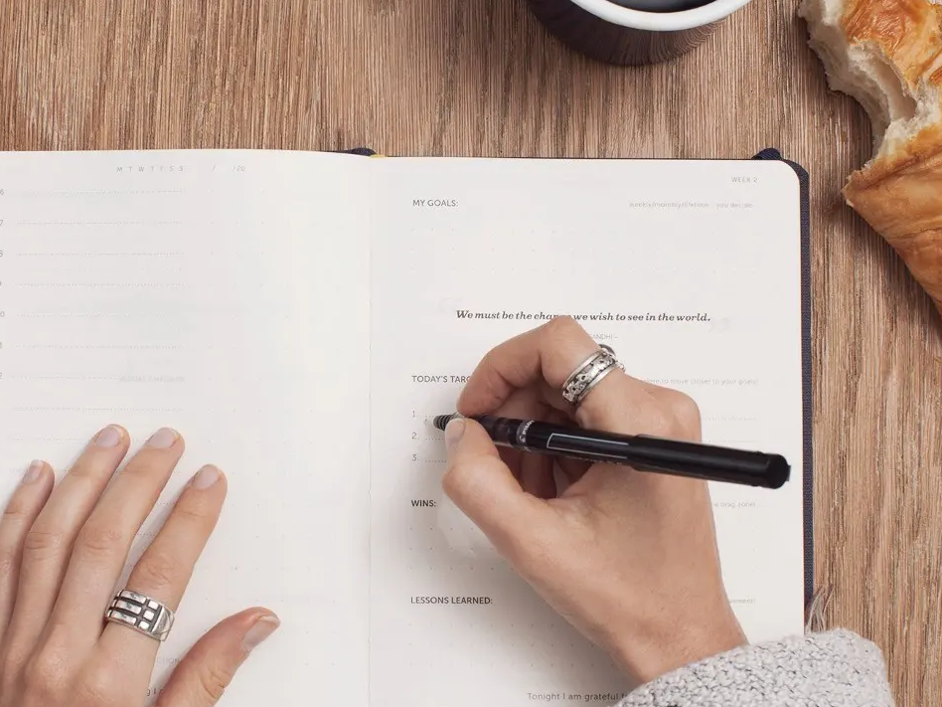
1. Can you tell how far the open notebook @ <348, 430> is from the camera? Write numbers in words.
Three hundred eighty-two millimetres.
2. the notebook right page @ <668, 325> vs the black pen @ <635, 450>, which is further away
The notebook right page.
3. How far is the notebook left page @ <202, 365> from where the picture was taken? Write numbers in words.
Three hundred eighty-two millimetres.
4. Does the croissant @ <934, 144> sit beyond the 300 millimetres mark from the camera? True or false?
True.
5. Estimate how far from the lens the surface at <452, 599> is. Write numbers in words.
Three hundred seventy-nine millimetres.
6. please estimate depth for the surface at <710, 632>
Write numbers in words.
Three hundred fifty-one millimetres.
7. Estimate how far from the lens the surface at <23, 311> is. Write numbers in words.
Three hundred eighty-six millimetres.
